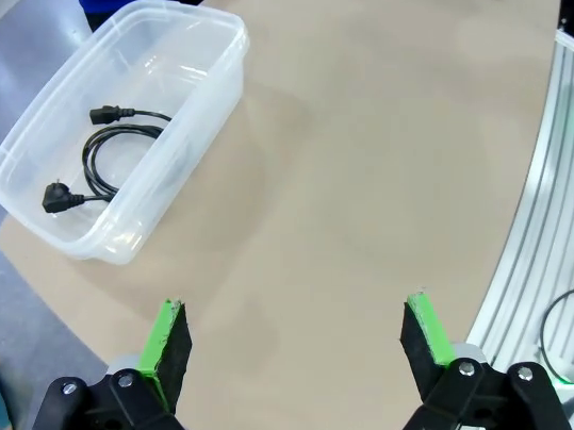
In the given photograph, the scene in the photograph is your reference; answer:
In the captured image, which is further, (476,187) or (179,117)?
(476,187)

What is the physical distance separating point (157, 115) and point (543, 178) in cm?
65.8

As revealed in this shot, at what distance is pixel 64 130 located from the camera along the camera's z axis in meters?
0.447

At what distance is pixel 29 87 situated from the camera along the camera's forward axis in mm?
1812

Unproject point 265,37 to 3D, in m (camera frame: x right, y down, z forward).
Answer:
(-0.034, -0.275, 0.557)

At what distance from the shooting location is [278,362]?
37.7 centimetres

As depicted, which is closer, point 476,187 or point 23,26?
point 476,187

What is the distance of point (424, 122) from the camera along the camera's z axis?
0.482 m

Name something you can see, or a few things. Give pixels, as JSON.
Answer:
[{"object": "clear bin", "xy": [213, 63]}]

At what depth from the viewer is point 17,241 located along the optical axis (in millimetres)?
445

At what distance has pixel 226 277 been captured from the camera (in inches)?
16.36

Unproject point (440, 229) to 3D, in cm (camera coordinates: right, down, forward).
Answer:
(17.7, 1.7, 42.4)

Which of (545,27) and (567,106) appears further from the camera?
(567,106)

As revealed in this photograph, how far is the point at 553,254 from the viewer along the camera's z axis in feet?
1.788

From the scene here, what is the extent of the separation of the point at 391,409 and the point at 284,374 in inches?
4.56

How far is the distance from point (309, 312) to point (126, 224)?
208 mm

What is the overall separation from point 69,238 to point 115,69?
246 millimetres

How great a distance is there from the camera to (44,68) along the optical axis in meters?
1.857
